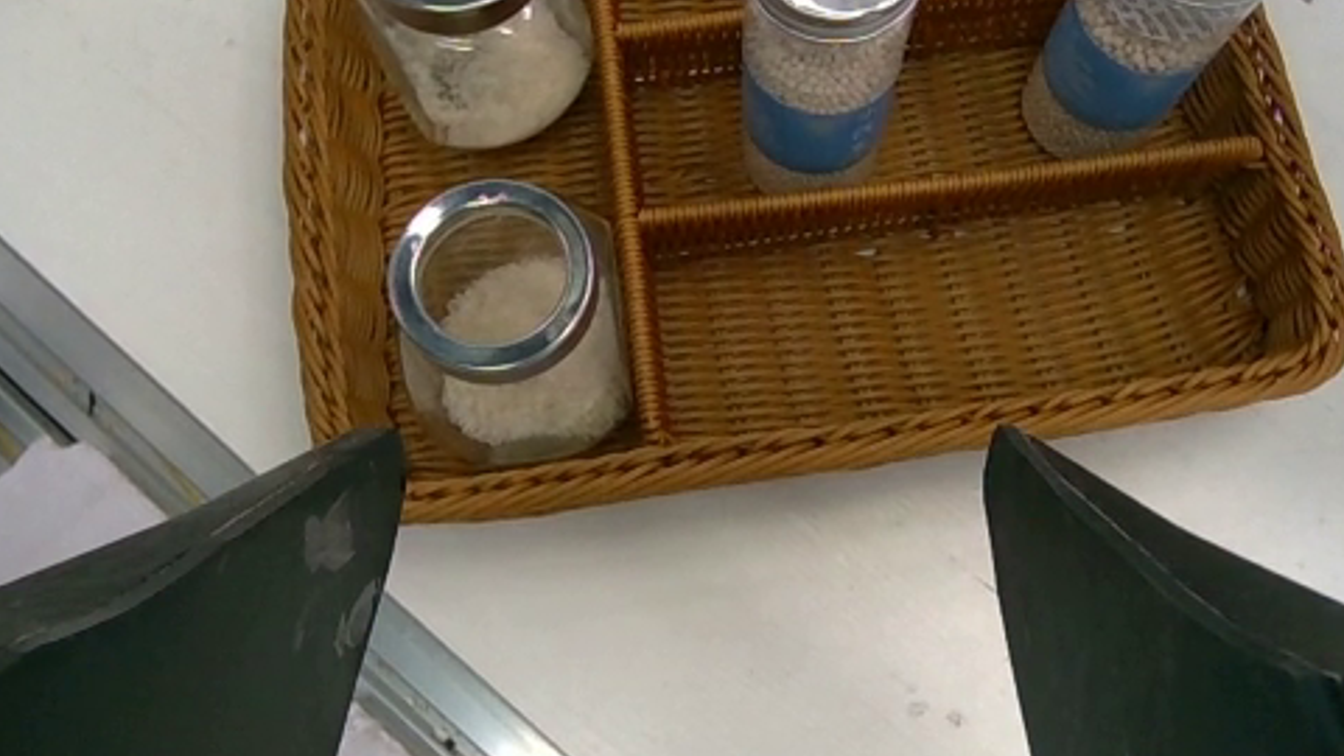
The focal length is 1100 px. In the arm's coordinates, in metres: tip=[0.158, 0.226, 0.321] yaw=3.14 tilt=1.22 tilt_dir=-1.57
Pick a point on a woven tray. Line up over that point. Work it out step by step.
Woven tray: pixel (956, 295)
Where the gripper would land: (730, 627)
Gap right in the image ≈ 0.096 m
Gap up in the image ≈ 0.138 m
Image right, in the arm's axes = (cos(yaw), sin(yaw)) = (cos(3.14), sin(3.14)) = (-1.000, 0.002)
Image up, in the arm's axes = (-sin(yaw), cos(yaw)) = (-0.002, -1.000)
Move = gap right × image right + gap up × image up = 0.096 × (-1.000, 0.002) + 0.138 × (-0.002, -1.000) = (-0.096, -0.138) m
Goal = tip + move = (0.158, 0.226) + (-0.096, -0.138) = (0.062, 0.088) m
Distance to move = √((-0.096)² + (-0.138)²) = 0.168 m
Lined up to begin with (within 0.02 m)? 0.168 ≥ 0.02, so no
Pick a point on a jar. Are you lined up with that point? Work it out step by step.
Jar: pixel (477, 29)
Where the gripper would land: (730, 627)
Gap right in the image ≈ -0.093 m
Gap up in the image ≈ 0.205 m
Image right, in the arm's axes = (cos(yaw), sin(yaw)) = (cos(3.14), sin(3.14)) = (-1.000, 0.002)
Image up, in the arm's axes = (-sin(yaw), cos(yaw)) = (-0.002, -1.000)
Move = gap right × image right + gap up × image up = -0.093 × (-1.000, 0.002) + 0.205 × (-0.002, -1.000) = (0.093, -0.205) m
Goal = tip + move = (0.158, 0.226) + (0.093, -0.205) = (0.251, 0.021) m
Distance to move = √(0.093² + (-0.205)²) = 0.225 m
Lined up (within 0.02 m)? 0.225 ≥ 0.02, so no
